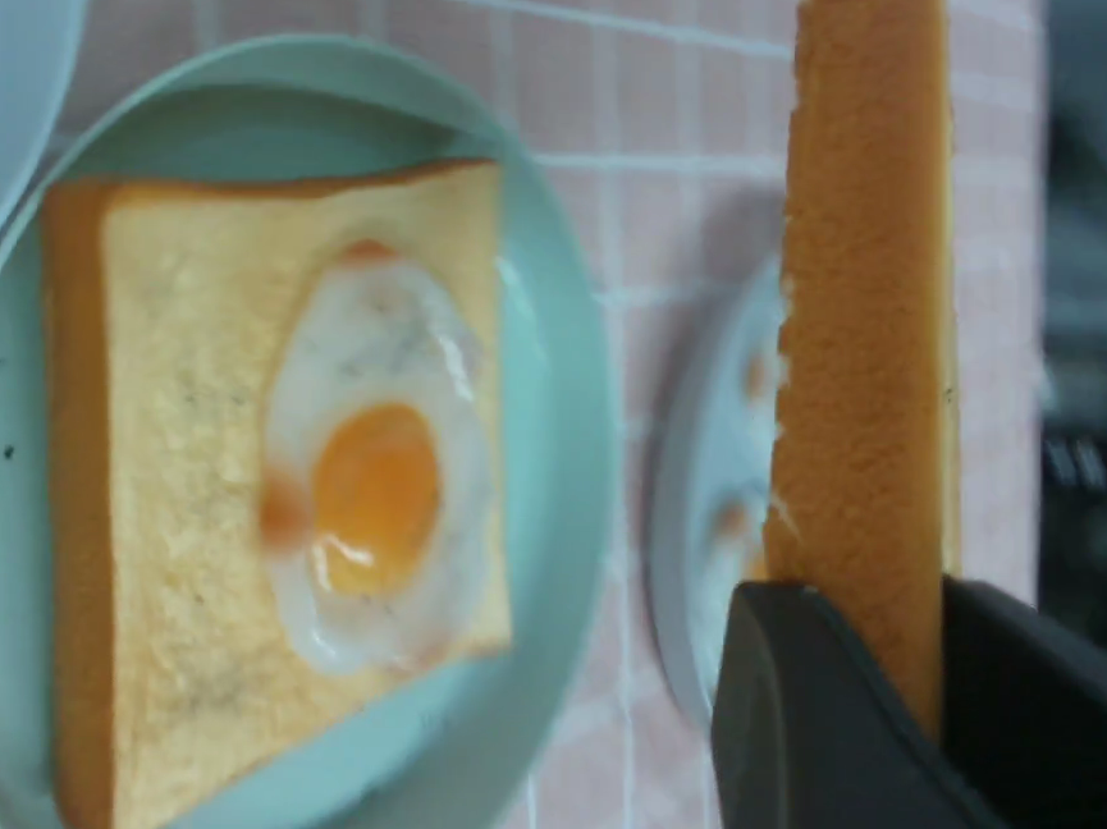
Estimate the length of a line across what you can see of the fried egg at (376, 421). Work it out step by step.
True size ≈ 8.6 cm
Opposite edges: (376, 241), (376, 665)
Apparent size = 665 − 241 = 424 px
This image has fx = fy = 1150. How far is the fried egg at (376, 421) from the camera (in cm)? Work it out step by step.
Depth = focal length × true size / apparent size = 1150 × 8.6 / 424 = 23.3 cm
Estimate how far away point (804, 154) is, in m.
0.12
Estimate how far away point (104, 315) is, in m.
0.18
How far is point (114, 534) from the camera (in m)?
0.19
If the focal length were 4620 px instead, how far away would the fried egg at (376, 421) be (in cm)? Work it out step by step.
Depth = focal length × true size / apparent size = 4620 × 8.6 / 424 = 93.7 cm
